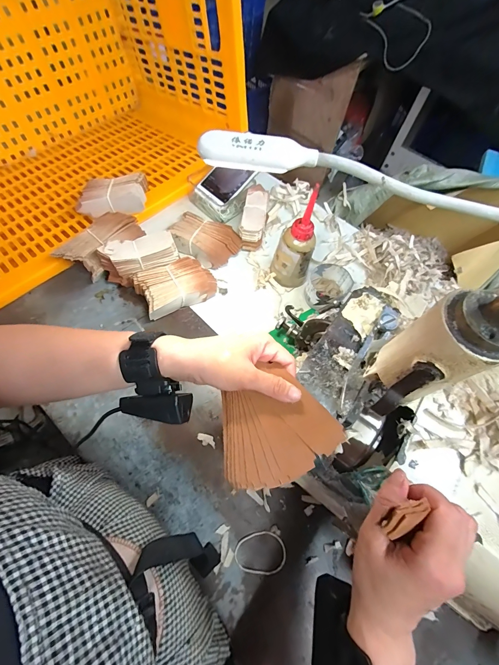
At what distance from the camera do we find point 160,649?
0.761 ft

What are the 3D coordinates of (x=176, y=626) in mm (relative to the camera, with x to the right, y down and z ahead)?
(-60, 241, 248)

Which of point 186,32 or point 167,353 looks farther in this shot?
point 186,32

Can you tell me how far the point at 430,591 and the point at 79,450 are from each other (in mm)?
401

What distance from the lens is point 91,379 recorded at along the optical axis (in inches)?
11.47

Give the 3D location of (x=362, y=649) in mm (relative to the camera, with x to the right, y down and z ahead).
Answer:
(84, 235, 225)

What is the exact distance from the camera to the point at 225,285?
21.03 inches

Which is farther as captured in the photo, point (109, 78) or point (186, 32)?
point (109, 78)

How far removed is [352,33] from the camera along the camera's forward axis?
1304mm

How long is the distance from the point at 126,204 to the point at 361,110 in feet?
4.863

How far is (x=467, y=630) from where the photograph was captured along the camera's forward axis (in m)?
0.352

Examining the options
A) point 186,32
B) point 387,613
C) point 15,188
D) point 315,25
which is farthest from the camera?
point 315,25

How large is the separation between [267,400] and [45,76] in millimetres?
813

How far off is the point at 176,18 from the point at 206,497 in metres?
0.796

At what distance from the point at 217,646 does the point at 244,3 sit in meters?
2.067

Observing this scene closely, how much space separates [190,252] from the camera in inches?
21.15

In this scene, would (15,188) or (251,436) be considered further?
(15,188)

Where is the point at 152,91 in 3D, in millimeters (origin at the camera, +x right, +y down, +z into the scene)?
(-229, -568, 717)

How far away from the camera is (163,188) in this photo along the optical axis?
1.920 feet

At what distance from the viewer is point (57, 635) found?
0.494 ft

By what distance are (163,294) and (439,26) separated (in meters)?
1.453

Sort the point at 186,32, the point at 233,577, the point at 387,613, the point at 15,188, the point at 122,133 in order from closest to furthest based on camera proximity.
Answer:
the point at 387,613 → the point at 233,577 → the point at 186,32 → the point at 15,188 → the point at 122,133

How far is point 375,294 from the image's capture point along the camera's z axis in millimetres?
384
